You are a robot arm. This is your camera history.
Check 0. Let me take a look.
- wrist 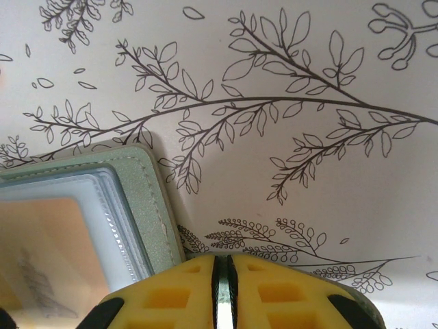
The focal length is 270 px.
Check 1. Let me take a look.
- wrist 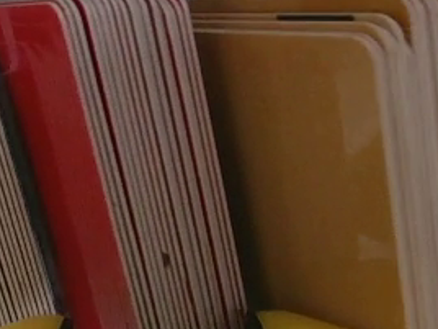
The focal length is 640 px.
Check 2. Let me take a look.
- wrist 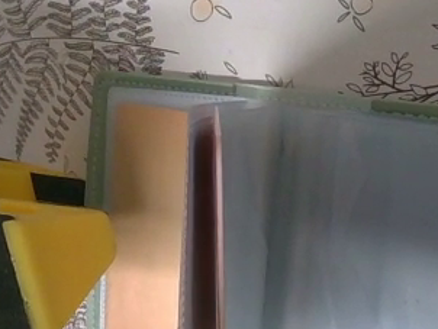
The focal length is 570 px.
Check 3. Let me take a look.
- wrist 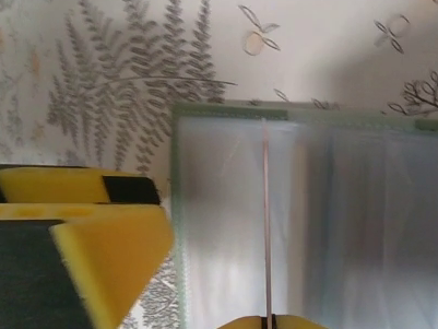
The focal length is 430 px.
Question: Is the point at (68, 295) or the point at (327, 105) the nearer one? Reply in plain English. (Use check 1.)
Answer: The point at (327, 105) is the nearer one.

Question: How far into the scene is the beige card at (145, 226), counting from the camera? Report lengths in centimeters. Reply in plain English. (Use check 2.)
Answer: Approximately 19 centimetres.

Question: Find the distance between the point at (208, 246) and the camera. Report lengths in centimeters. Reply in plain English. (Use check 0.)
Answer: It's 9 centimetres away.

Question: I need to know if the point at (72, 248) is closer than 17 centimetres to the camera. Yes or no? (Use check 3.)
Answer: Yes

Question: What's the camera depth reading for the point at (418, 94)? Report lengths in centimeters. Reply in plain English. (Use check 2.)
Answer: It's about 14 centimetres away.

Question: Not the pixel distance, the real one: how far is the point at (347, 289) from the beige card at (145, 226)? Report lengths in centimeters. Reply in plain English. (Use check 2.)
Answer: Close to 7 centimetres.

